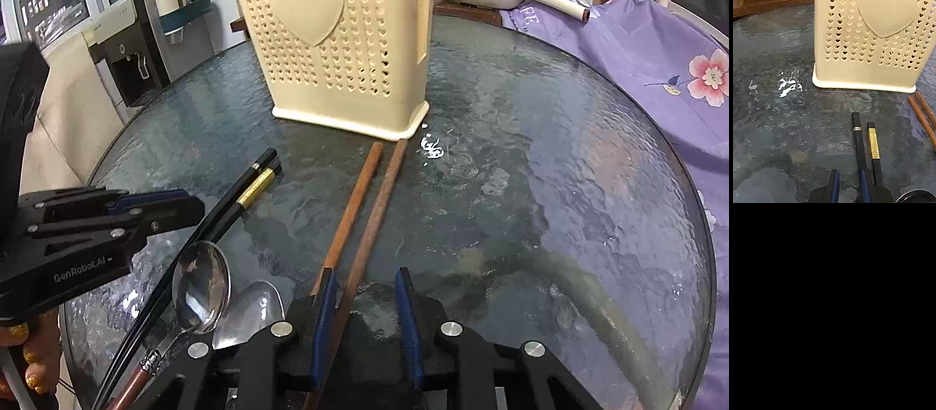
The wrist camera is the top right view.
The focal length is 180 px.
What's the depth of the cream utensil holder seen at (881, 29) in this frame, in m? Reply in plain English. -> 0.158 m or so.
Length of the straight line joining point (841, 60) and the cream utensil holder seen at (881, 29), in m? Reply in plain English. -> My estimate is 0.054 m.
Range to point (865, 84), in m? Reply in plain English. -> Its depth is about 0.211 m.
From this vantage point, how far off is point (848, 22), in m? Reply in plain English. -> About 0.156 m.
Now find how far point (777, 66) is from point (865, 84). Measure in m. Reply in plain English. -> Roughly 0.128 m in a straight line.
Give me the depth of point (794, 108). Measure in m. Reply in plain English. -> 0.187 m from the camera.
